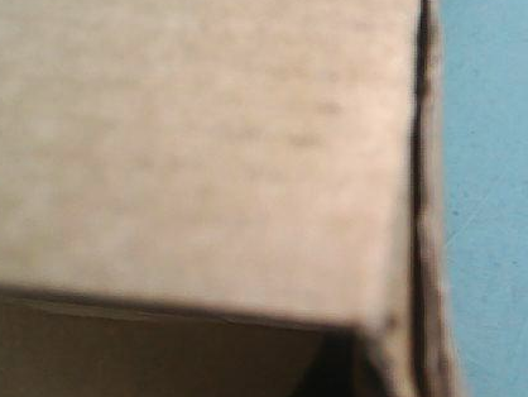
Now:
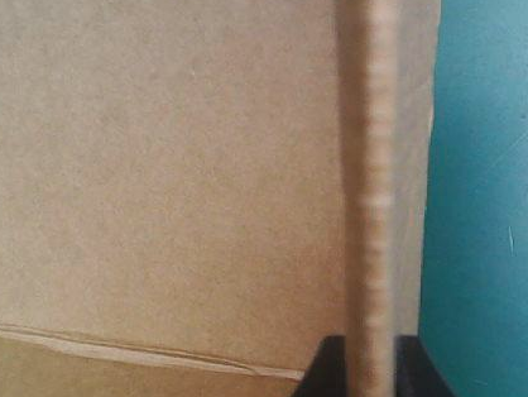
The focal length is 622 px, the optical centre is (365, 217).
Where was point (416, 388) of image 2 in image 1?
on the gripper
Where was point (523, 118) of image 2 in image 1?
[456, 215]
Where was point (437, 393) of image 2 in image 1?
on the gripper
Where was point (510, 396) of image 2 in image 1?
out of view
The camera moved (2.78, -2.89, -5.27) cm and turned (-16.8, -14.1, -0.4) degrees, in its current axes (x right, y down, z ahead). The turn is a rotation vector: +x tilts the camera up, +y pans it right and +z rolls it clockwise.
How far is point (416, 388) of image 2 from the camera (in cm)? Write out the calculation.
Same point in image 1: it moves with the camera, so can't triangulate
Depth ≈ 9.6 cm
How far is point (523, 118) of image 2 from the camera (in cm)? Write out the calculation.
Same point in image 1: (456, 215)
Lens distortion: small
Corrected for the turn = (456, 215) rotated by (16.8, 14.1, 0.4) degrees = (632, 20)
Shift in x = 632 - 523 = 109 px
Pixels from centre = 632 - 365 = 267 px
Depth = (focal length * move right - pixels from centre * move ahead) / shift = (622 * 2.78 - 267 * (-5.27)) / 109 = (1729.16 - (-1407.09)) / 109 = 3136.25 / 109 = 28.8 cm
